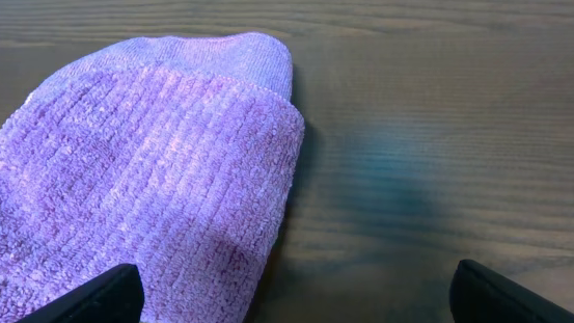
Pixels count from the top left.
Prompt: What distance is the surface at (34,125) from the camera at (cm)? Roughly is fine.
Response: Approx. 16 cm.

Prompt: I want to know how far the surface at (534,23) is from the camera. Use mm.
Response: Approx. 260 mm.

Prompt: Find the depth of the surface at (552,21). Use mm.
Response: Approx. 260 mm.

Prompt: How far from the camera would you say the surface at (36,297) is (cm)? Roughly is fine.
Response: Approx. 14 cm.

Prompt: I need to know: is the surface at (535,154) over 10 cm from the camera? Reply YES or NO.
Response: YES.

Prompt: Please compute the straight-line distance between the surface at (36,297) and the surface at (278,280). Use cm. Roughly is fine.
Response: Approx. 11 cm.

